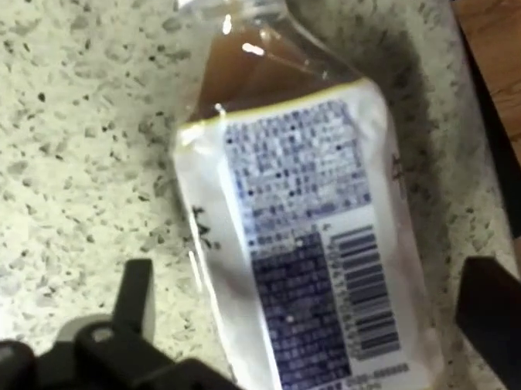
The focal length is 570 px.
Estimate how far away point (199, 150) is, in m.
0.14
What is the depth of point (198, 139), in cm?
14.5
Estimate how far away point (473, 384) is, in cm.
22.7
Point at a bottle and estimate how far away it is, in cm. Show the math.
Location: (284, 140)
Edge pixels: (181, 195), (396, 150)
Span in the image = sqrt((396 - 181)**2 + (195 - 150)**2) = 220 px
Actual span ~ 5.9 cm
Depth = focal length * actual span / span in the image = 570 * 5.9 / 220 = 15.3 cm
